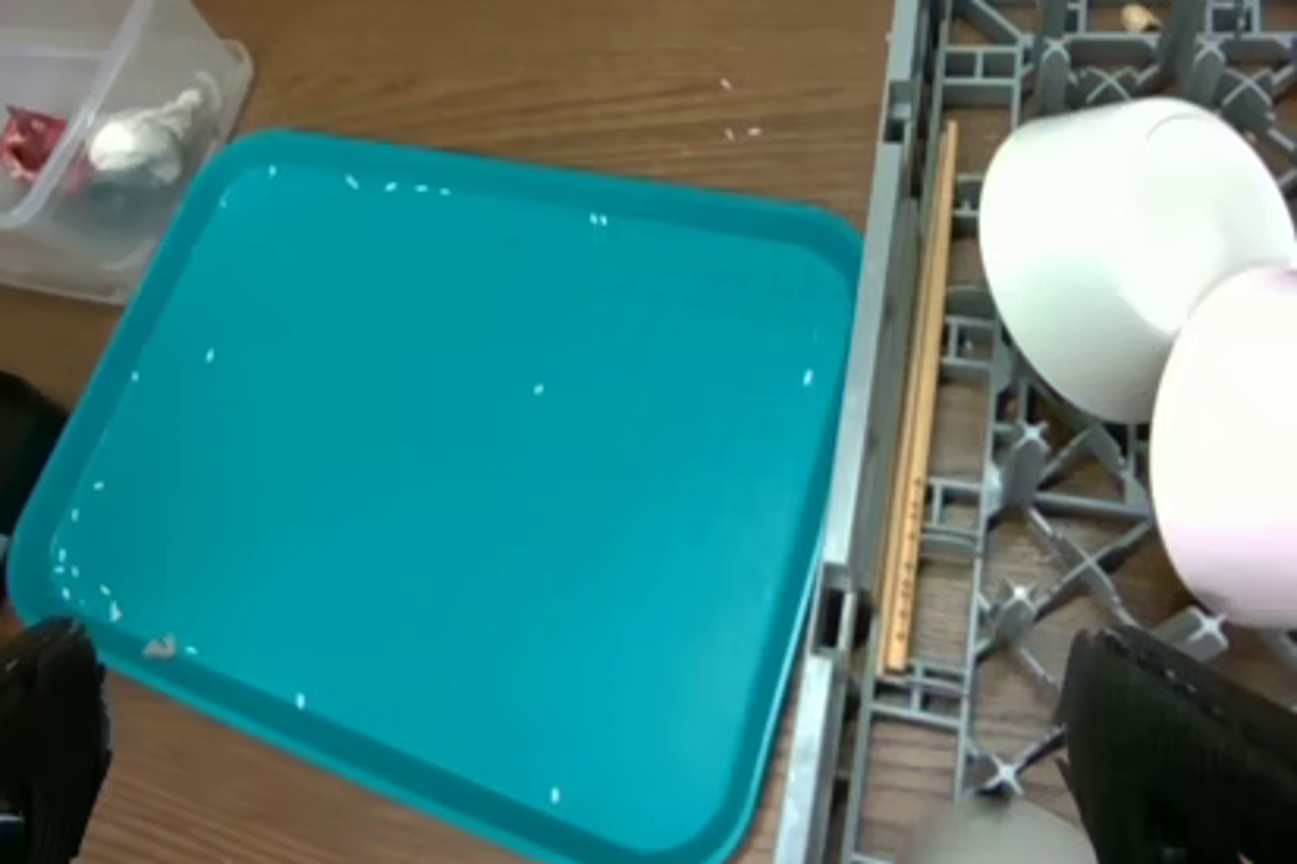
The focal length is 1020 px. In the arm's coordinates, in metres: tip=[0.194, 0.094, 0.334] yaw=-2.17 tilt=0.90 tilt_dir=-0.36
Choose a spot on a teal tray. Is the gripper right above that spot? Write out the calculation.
Teal tray: at (422, 523)
Going straight down, the gripper lands at: (819, 746)
Error right in the picture ≈ -0.186 m
Error up in the picture ≈ 0.101 m
Picture right, in the arm's axes = (cos(yaw), sin(yaw)) = (cos(-2.17), sin(-2.17)) = (-0.564, -0.826)
Picture up, in the arm's axes = (-sin(yaw), cos(yaw)) = (0.826, -0.564)
Move = error right * picture right + error up * picture up = -0.186 * (-0.564, -0.826) + 0.101 * (0.826, -0.564) = (0.188, 0.097) m
Goal = tip + move = (0.194, 0.094) + (0.188, 0.097) = (0.382, 0.191) m
Distance to move = sqrt(0.188^2 + 0.097^2) = 0.212 m
Lined up (within 0.02 m)? 0.212 >= 0.02, so no
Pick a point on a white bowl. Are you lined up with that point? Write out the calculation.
White bowl: at (1135, 212)
Going straight down, the gripper lands at: (819, 746)
Error right in the picture ≈ 0.114 m
Error up in the picture ≈ 0.157 m
Picture right, in the arm's axes = (cos(yaw), sin(yaw)) = (cos(-2.17), sin(-2.17)) = (-0.564, -0.826)
Picture up, in the arm's axes = (-sin(yaw), cos(yaw)) = (0.826, -0.564)
Move = error right * picture right + error up * picture up = 0.114 * (-0.564, -0.826) + 0.157 * (0.826, -0.564) = (0.065, -0.183) m
Goal = tip + move = (0.194, 0.094) + (0.065, -0.183) = (0.259, -0.089) m
Distance to move = sqrt(0.065^2 + (-0.183)^2) = 0.194 m
Lined up (within 0.02 m)? 0.194 >= 0.02, so no
